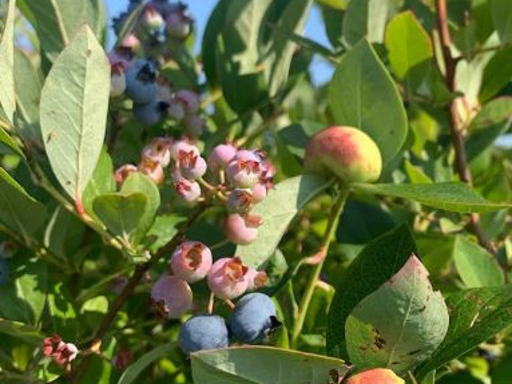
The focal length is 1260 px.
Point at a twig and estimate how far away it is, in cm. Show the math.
Pixel: (320, 262)
Edge pixels: (293, 341), (345, 185)
Size in pixels = √((345 - 293)² + (341 - 185)²) = 164 px
Actual size ≈ 4.3 cm
Distance from the camera = focal length × actual size / size in pixels = 1260 × 4.3 / 164 = 33.0 cm
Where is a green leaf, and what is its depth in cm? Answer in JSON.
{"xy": [507, 308], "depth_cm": 26.8}
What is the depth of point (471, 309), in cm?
28.0
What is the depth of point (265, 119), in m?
0.413
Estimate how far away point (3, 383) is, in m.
0.326
